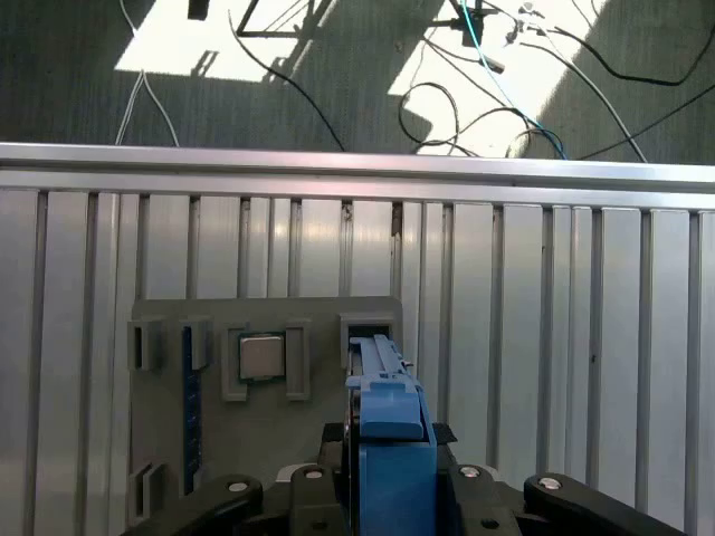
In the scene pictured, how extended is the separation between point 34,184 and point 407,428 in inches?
14.45

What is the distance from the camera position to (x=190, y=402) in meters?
0.317

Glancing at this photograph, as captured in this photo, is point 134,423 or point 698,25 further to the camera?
point 698,25

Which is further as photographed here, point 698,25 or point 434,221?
point 698,25

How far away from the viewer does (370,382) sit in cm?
14.3

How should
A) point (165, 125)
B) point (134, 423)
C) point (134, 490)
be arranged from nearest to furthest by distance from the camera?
1. point (134, 490)
2. point (134, 423)
3. point (165, 125)

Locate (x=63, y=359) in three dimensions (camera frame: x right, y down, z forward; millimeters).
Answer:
(-228, 67, 343)

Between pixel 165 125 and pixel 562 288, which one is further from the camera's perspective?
pixel 165 125

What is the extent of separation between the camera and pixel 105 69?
46.87 inches

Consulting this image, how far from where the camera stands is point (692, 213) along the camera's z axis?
355mm

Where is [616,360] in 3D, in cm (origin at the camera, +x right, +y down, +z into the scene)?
(20.8, 6.9, 35.0)

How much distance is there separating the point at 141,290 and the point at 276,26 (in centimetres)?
108.7

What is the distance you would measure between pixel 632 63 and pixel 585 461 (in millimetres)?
1279

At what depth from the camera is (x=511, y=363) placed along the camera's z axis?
1.144 feet

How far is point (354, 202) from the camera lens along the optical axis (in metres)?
0.350

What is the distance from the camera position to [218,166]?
348mm

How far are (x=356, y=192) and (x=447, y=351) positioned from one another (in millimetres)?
144

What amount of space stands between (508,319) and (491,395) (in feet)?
0.203

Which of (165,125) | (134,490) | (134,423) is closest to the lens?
(134,490)

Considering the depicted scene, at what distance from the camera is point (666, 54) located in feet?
3.993

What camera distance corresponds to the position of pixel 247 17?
46.96 inches

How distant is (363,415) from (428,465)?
0.85 inches

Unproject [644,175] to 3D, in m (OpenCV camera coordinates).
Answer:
(0.231, -0.078, 0.350)
